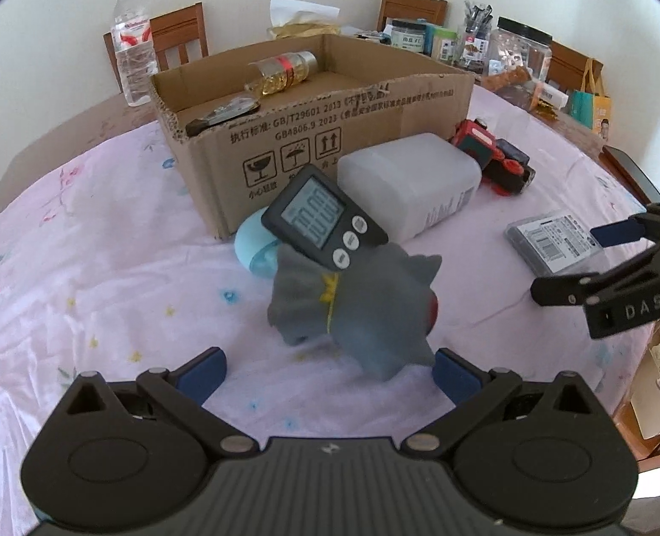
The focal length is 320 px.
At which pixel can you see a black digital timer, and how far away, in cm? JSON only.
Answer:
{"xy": [325, 220], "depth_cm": 16.8}

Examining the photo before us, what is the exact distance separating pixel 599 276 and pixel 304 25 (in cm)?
60.6

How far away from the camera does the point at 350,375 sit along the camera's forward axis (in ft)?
0.467

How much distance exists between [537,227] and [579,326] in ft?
0.263

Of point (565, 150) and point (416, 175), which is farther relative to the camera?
point (565, 150)

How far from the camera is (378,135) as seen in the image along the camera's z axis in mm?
208

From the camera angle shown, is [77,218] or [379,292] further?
[77,218]

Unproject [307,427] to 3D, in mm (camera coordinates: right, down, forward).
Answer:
(-10, 70, 126)

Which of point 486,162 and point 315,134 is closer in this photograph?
point 315,134

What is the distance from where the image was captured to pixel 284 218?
0.502 feet

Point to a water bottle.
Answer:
[132,54]

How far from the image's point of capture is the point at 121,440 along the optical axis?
0.165 feet

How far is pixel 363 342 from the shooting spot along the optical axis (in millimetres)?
122

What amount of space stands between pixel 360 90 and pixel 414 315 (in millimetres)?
139

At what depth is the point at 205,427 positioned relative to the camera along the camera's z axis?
0.063 meters

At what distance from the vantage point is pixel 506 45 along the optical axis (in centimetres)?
34.1

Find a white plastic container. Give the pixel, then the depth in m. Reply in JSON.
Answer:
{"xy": [410, 182], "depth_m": 0.171}

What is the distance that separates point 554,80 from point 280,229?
1187 mm

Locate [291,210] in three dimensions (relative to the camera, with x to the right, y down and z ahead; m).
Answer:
(-0.019, -0.029, 0.157)

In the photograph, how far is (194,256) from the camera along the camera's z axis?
0.186 m
